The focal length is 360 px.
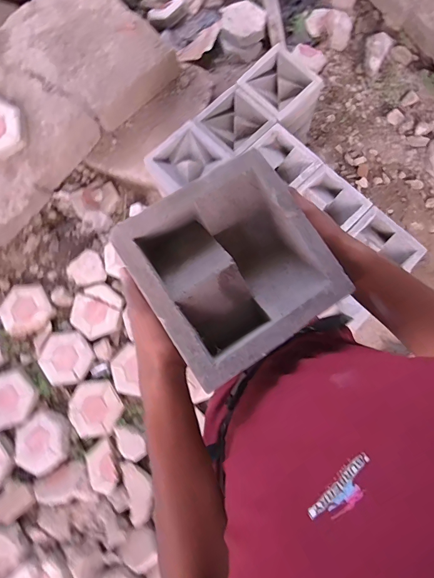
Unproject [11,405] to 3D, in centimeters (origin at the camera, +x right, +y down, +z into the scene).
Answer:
(-81.0, 45.9, 147.3)

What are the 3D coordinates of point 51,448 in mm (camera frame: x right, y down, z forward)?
(-617, 594, 1400)

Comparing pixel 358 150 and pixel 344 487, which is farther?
pixel 358 150

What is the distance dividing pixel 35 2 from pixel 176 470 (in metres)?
1.884

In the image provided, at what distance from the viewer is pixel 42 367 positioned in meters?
1.494

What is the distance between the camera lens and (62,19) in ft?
4.808

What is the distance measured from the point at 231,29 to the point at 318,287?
1679mm

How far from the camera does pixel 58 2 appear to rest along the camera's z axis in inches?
57.10

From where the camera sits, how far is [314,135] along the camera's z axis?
1.588 meters

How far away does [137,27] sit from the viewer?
138.8 cm

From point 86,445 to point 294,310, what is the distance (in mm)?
1321

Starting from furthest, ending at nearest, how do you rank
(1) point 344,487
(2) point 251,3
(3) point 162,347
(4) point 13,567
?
(2) point 251,3 > (4) point 13,567 > (3) point 162,347 > (1) point 344,487

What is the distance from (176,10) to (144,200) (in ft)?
3.064

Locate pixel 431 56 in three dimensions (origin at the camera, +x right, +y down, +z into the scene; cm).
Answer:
(90.3, -98.0, 140.9)

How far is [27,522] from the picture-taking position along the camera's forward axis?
1.383 m

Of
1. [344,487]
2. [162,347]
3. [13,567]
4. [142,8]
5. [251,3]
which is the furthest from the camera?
[142,8]

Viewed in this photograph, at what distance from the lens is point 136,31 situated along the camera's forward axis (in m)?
1.386

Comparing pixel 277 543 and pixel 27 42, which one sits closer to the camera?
pixel 277 543

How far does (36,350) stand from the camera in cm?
153.0

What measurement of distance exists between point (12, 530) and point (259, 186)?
159.4 centimetres

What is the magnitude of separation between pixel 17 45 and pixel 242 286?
1.619 metres

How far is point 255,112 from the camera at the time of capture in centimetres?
111.5

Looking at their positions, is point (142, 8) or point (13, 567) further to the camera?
point (142, 8)
